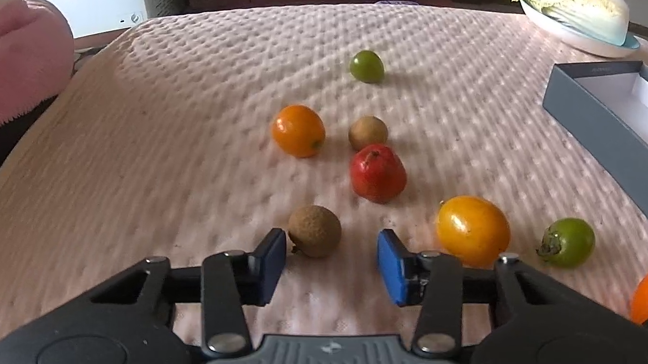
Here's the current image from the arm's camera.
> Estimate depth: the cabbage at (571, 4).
37.9 cm
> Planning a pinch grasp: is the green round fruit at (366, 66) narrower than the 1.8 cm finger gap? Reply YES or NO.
NO
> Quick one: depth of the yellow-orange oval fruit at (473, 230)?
15.2 cm
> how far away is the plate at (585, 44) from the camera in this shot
35.6 cm
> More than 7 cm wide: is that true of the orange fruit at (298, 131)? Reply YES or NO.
NO
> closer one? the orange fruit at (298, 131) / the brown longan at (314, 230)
The brown longan
